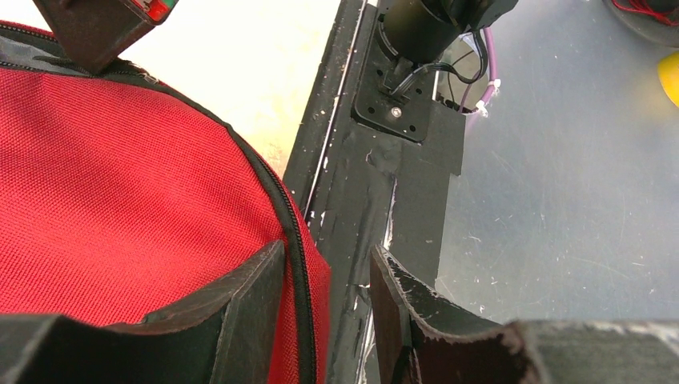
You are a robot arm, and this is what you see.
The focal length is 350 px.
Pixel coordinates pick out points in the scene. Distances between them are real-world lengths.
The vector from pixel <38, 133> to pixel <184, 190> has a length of 6cm.
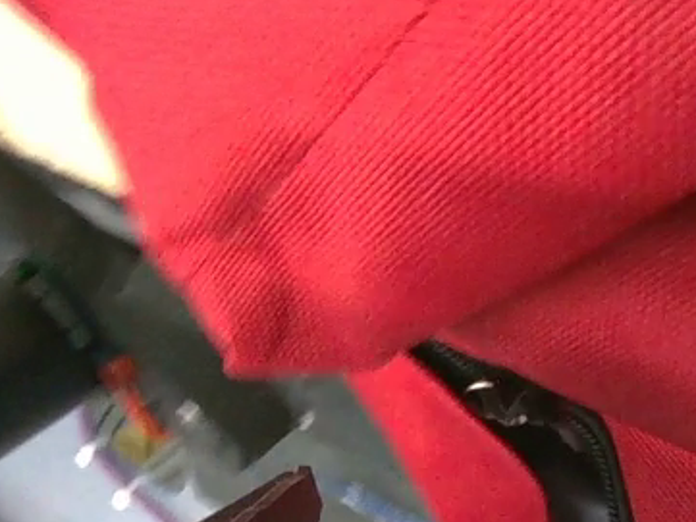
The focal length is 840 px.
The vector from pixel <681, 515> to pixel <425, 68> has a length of 10cm.
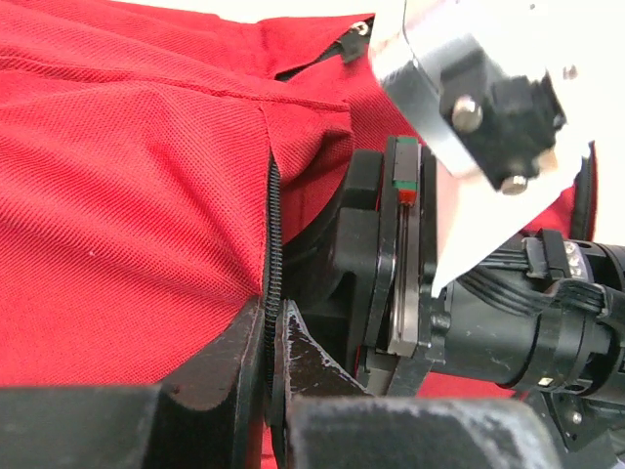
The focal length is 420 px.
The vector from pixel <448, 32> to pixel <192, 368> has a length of 8cm.
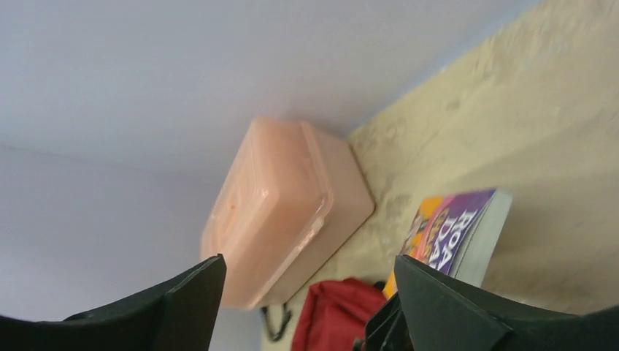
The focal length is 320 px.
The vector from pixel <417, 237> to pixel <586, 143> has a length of 19cm.
